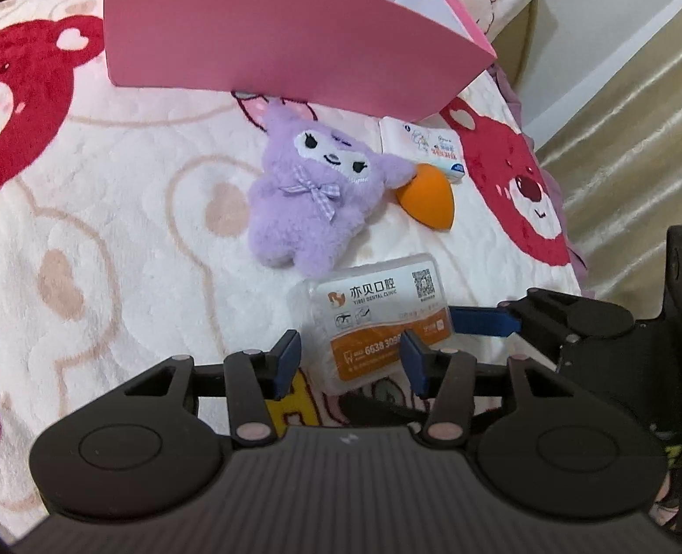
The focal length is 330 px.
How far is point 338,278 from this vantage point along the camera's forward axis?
0.529ft

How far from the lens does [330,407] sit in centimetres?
16.3

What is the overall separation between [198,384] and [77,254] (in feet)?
0.357

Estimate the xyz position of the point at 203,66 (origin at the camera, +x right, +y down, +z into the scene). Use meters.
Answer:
(-0.096, -0.143, 0.176)

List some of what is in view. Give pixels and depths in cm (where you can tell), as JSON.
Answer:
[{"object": "orange egg-shaped sponge", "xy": [426, 196], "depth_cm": 22.1}, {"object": "white tissue pack", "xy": [426, 144], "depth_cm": 25.2}, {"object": "pink storage box", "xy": [279, 39], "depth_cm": 16.8}, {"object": "blanket", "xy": [103, 253], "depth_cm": 13.5}, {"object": "purple plush toy", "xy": [313, 206], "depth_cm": 16.5}, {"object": "curtain", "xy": [628, 113]}]

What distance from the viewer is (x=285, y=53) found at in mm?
183

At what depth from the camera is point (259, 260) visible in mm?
174

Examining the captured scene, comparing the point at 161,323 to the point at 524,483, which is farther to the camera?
the point at 161,323

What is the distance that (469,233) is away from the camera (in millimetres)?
261

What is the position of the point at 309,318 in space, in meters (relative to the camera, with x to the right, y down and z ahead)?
(-0.015, 0.019, 0.154)

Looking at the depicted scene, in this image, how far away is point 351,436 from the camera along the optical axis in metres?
0.062

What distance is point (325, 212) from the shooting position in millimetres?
165

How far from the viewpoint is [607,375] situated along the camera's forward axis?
0.102 m

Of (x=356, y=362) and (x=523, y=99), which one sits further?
(x=523, y=99)

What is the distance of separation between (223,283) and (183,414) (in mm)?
104

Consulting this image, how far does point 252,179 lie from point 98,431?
6.53 inches

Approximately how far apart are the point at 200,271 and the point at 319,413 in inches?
3.75

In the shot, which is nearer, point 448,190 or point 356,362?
point 356,362
